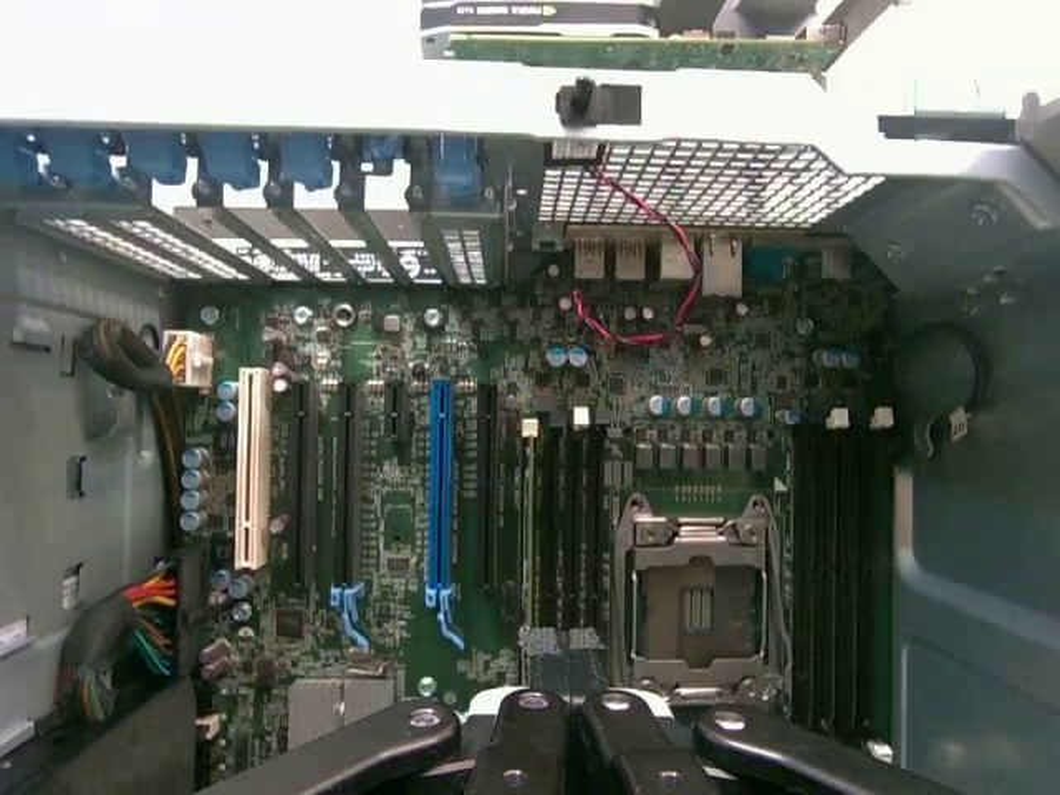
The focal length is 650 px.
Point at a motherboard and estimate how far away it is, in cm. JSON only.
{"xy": [505, 496], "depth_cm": 29.5}
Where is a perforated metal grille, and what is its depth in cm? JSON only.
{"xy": [704, 183], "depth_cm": 21.8}
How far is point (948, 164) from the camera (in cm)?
16.7
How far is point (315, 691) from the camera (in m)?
0.281
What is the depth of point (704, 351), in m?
0.300
